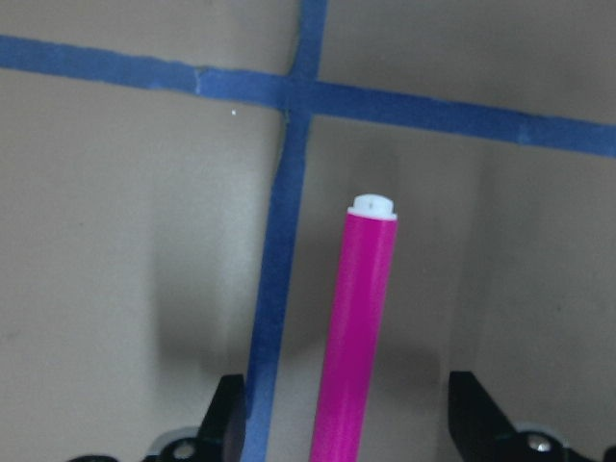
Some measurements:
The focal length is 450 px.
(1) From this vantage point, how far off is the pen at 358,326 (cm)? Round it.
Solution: About 15 centimeters
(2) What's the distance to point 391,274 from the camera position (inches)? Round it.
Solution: About 6 inches
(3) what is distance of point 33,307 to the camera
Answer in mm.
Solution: About 150 millimeters
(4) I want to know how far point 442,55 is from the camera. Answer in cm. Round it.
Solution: About 14 centimeters
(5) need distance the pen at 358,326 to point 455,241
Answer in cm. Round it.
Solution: About 4 centimeters
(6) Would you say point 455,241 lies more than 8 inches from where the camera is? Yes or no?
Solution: No
